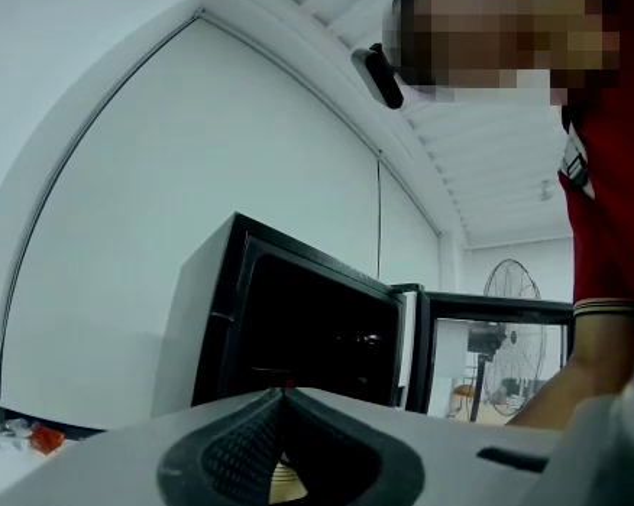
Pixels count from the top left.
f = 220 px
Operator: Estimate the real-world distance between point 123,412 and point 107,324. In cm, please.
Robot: 30.9 centimetres
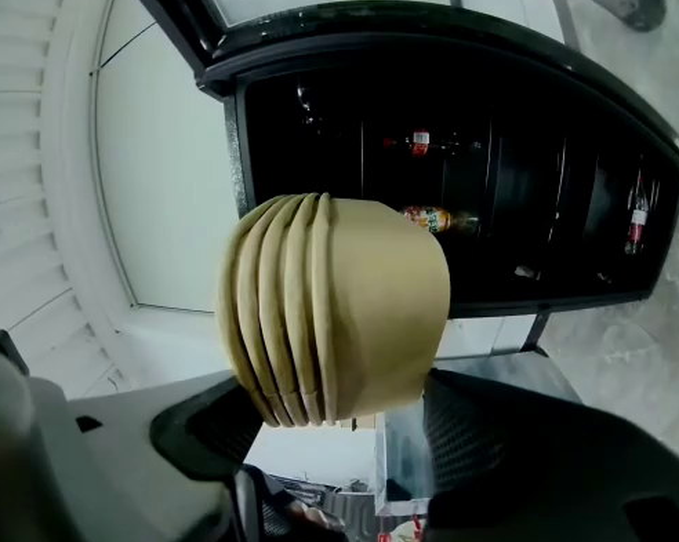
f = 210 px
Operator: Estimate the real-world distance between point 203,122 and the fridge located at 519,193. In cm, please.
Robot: 129.3 centimetres
